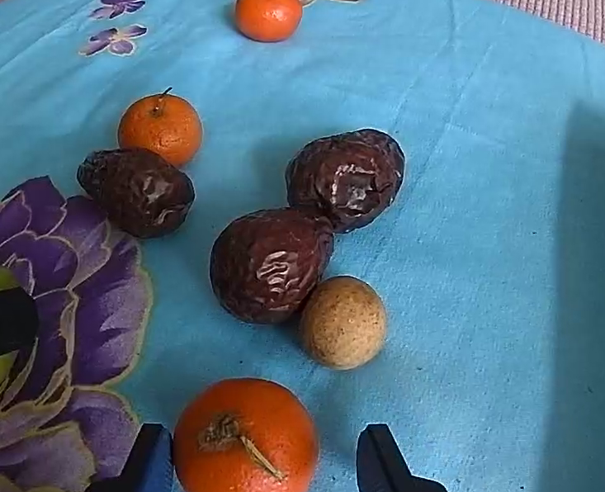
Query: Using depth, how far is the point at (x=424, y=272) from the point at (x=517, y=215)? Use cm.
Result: 5.0 cm.
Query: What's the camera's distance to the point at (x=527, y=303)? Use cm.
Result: 15.4 cm.
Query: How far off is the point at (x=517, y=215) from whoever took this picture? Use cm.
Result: 18.0 cm.
